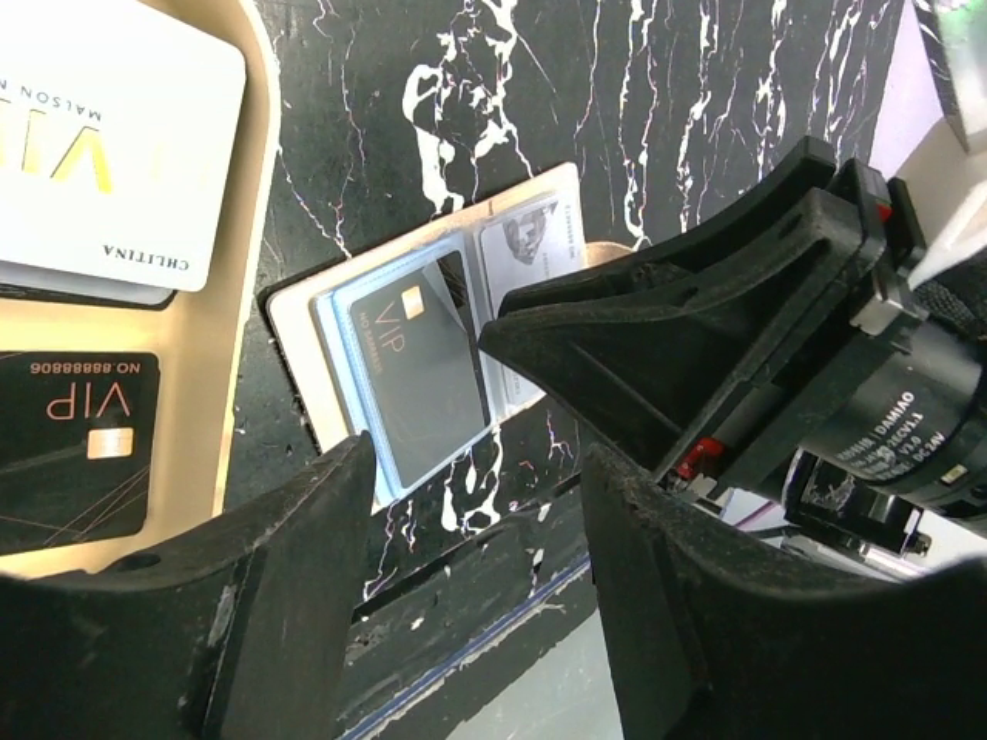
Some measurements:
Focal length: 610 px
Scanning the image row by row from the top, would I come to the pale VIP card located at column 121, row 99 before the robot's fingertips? Yes.
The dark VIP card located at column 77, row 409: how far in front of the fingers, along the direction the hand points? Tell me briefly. 1.2 cm in the pointing direction.
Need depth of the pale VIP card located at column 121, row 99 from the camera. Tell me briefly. The camera is 12.3 cm from the pale VIP card located at column 121, row 99.
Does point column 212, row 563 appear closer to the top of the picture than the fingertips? No.
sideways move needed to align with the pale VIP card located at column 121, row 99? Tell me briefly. About 7.3 cm left.
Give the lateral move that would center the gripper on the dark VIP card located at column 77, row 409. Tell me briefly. My estimate is 10.5 cm left.
